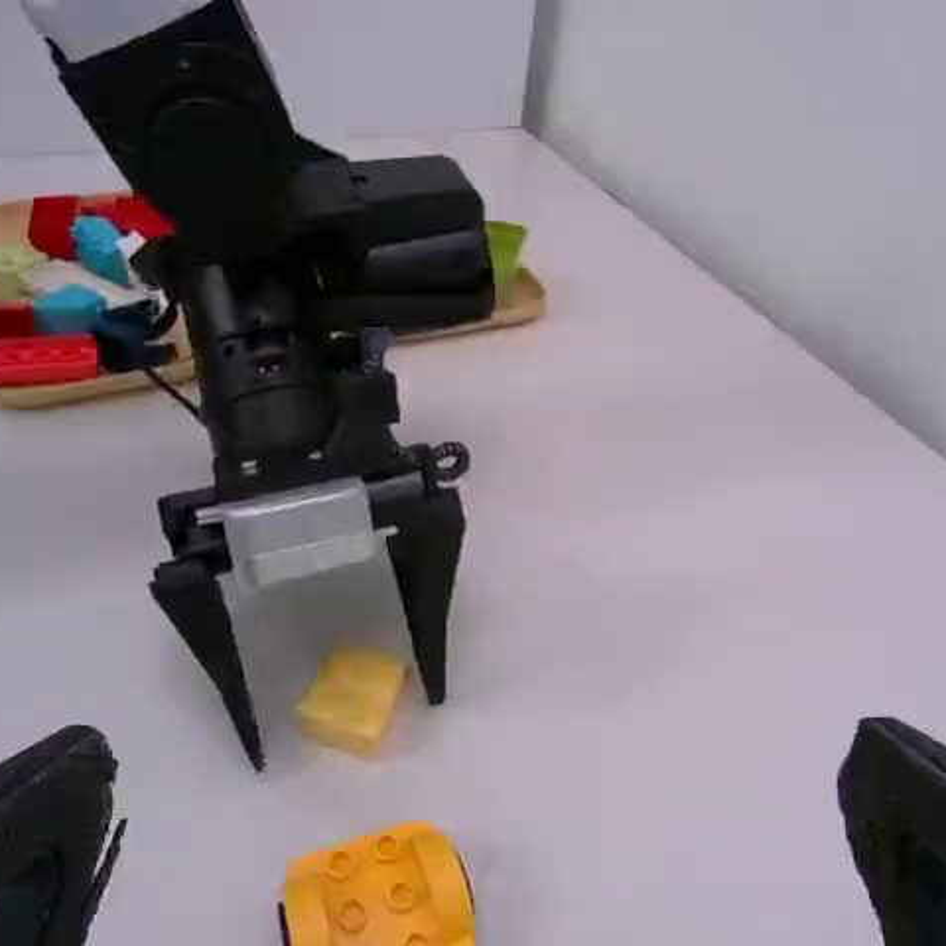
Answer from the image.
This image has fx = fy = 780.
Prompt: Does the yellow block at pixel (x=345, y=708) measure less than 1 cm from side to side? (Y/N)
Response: N

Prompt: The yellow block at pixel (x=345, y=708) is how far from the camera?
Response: 29.9 cm

